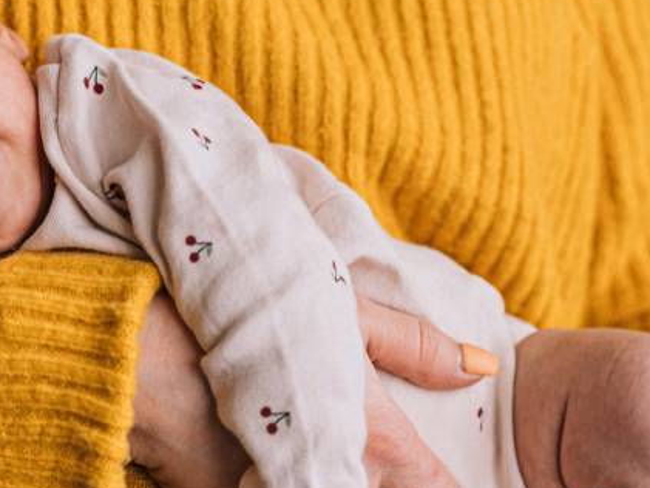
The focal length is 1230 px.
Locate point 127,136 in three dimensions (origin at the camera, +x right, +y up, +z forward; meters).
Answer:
(-0.13, 0.07, 0.78)

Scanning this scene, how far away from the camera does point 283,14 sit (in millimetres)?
860

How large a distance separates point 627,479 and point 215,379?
0.28 metres

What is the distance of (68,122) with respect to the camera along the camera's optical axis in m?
0.79

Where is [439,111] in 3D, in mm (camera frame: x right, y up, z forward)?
(82, 95, 894)

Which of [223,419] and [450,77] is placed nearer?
[223,419]

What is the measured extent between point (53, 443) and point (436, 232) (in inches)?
13.9

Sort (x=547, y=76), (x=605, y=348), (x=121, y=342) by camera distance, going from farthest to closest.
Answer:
1. (x=547, y=76)
2. (x=605, y=348)
3. (x=121, y=342)

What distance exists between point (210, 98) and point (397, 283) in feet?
0.55

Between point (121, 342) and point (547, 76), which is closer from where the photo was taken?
point (121, 342)

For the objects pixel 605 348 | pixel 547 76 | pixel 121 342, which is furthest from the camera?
pixel 547 76

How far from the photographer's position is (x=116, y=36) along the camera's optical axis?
86cm

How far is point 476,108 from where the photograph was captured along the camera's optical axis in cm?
90

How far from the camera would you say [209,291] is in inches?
27.3

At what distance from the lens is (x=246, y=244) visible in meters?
0.70

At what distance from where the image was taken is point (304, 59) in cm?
85

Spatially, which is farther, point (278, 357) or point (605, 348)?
point (605, 348)

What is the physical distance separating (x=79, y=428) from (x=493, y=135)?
0.39 m

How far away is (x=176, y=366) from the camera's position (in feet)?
2.34

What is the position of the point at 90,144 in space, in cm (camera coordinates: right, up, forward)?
(-15, 6, 78)

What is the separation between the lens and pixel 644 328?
1.01 m

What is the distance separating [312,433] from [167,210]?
0.16m

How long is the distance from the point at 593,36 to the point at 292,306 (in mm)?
439
